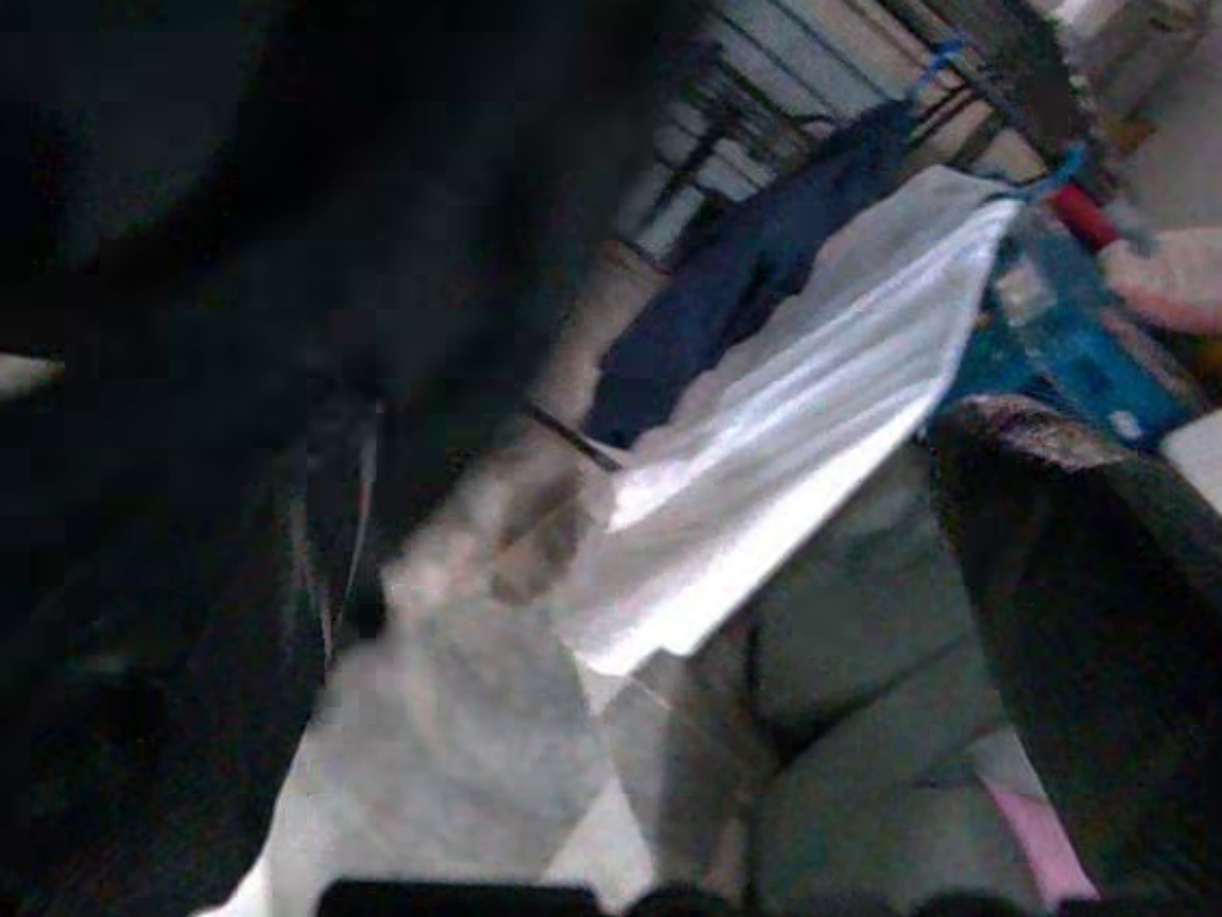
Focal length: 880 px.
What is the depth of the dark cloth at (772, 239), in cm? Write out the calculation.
True size ≈ 40.4 cm
Edges: (584, 422), (909, 107)
Size in pixels = √((909 − 584)² + (422 − 107)²) = 453 px
Distance from the camera = focal length × true size / size in pixels = 880 × 40.4 / 453 = 78.5 cm
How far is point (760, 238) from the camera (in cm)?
77.1
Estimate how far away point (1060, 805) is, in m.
0.08
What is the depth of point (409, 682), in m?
0.97
